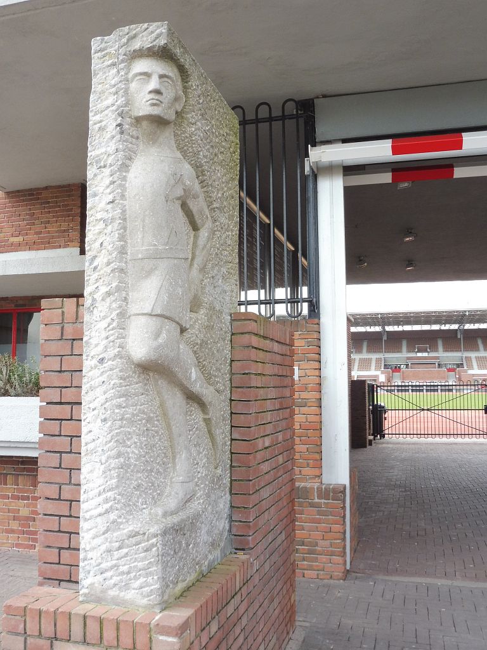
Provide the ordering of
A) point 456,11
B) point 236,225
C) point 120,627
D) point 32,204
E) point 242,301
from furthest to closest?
1. point 32,204
2. point 242,301
3. point 456,11
4. point 236,225
5. point 120,627

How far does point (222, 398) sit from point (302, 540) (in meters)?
3.00

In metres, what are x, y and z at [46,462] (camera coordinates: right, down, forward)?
(-0.89, 0.62, 2.71)

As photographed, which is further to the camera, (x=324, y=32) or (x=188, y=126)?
(x=324, y=32)

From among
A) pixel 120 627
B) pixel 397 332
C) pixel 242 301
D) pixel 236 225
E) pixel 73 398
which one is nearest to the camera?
pixel 120 627

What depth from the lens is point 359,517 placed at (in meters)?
7.93

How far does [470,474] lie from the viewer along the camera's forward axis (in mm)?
11789

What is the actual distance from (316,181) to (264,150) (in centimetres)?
160

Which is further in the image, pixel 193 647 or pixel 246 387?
pixel 246 387

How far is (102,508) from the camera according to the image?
226 cm

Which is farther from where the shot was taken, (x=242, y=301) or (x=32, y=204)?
(x=32, y=204)

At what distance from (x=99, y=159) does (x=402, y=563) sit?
5109 mm

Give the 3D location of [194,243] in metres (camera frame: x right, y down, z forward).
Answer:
(-0.23, -0.38, 2.79)

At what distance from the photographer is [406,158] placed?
18.9 feet

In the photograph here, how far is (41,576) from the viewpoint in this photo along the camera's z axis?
2.65m

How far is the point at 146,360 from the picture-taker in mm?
2303

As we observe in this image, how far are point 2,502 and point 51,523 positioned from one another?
3997 millimetres

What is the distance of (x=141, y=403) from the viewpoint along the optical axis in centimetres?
234

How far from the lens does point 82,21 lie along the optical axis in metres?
4.87

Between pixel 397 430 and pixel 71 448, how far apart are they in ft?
75.0

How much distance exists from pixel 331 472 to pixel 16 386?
10.8 ft

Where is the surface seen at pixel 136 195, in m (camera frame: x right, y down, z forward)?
(-0.43, -0.51, 2.37)

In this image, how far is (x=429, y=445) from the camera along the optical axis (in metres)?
17.9
